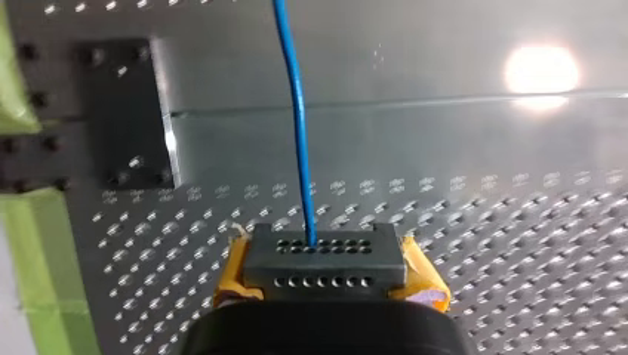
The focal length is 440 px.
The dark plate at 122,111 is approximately 5.3 centimetres in width.
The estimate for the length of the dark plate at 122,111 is 9.6 centimetres.
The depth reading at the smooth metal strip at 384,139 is 29.2 centimetres.
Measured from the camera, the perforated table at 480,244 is 30.9 centimetres away.
